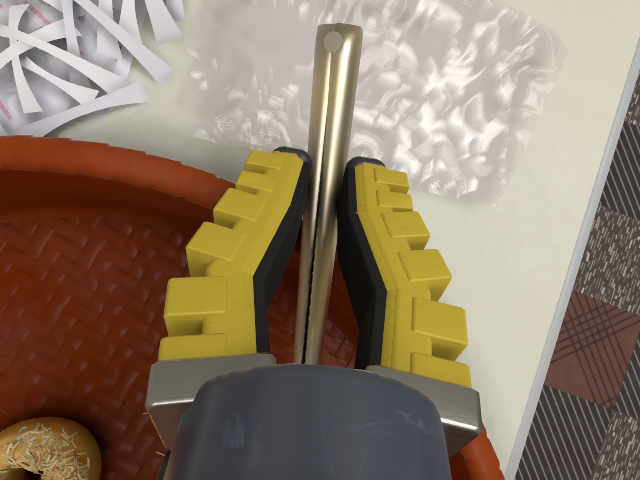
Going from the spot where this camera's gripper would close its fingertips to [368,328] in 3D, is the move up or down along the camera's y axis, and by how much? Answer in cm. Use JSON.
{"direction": "down", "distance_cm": 2.9}

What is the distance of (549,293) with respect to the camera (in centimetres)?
21.2

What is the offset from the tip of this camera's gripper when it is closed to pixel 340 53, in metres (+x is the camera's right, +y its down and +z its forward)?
(0.005, -0.046, -0.005)

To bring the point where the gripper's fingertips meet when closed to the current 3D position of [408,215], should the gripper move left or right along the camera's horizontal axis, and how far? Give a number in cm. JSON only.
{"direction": "right", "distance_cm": 2.3}

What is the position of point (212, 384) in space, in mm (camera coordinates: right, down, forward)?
(-18, 24, 65)

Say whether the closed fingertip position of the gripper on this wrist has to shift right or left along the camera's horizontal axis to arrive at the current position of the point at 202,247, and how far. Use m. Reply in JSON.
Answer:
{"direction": "left", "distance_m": 0.028}

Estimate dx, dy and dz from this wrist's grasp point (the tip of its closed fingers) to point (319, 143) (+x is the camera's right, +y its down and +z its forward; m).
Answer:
(-0.001, -0.021, 0.002)

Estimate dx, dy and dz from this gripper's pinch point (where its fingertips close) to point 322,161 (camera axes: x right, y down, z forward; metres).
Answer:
(0.000, -0.016, 0.003)

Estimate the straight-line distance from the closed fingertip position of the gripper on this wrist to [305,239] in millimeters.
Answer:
15

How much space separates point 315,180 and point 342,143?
1.4 cm

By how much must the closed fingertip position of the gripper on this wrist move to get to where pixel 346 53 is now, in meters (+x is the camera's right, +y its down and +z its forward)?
(0.007, -0.046, -0.005)

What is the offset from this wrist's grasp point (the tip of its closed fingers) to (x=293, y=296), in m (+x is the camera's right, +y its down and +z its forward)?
(-0.014, 0.037, 0.076)

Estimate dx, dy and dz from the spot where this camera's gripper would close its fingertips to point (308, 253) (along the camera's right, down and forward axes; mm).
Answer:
(-5, 14, 11)

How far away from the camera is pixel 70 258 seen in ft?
0.628

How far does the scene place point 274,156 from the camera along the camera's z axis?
11.9 cm

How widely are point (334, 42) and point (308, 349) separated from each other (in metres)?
0.100

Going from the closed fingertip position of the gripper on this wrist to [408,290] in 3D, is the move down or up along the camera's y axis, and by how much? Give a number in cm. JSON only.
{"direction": "down", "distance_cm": 2.1}

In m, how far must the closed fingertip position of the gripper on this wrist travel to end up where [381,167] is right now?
0.023

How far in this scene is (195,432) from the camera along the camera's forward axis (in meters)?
0.060
